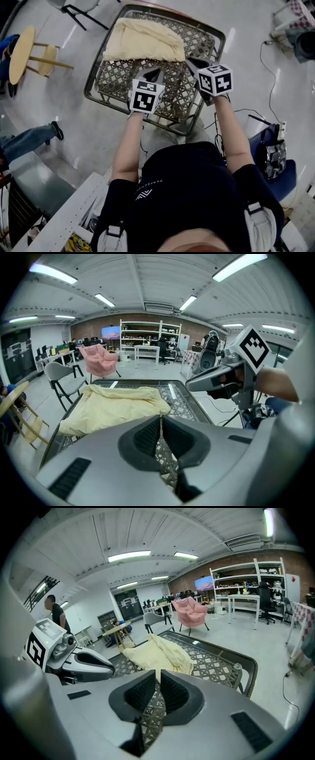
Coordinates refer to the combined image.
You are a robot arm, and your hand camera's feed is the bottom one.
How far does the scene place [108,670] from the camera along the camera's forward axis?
12.6 cm

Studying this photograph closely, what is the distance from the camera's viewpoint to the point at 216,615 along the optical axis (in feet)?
7.877

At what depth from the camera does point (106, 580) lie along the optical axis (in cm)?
268.8

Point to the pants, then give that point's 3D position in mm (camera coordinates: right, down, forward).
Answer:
(157,653), at (-5, 109, 363)

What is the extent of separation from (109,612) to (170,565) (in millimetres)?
4028

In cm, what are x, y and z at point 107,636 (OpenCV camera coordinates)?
(-229.6, 20.3, 294.6)

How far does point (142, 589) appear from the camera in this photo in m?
5.152

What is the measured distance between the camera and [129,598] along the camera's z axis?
504.2cm

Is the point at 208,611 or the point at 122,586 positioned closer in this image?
the point at 208,611

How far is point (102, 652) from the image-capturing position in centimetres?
208.8

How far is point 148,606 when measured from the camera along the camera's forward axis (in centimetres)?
455.2

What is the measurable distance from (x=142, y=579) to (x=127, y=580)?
2.902ft

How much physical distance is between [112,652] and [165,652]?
2148 mm

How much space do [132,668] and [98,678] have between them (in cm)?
28.2

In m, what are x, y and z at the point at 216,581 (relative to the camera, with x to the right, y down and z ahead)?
(2.724, -2.373, 2.571)

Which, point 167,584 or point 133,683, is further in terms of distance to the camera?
point 167,584

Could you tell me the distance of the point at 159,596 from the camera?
5773 millimetres

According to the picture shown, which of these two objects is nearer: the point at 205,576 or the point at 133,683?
the point at 133,683
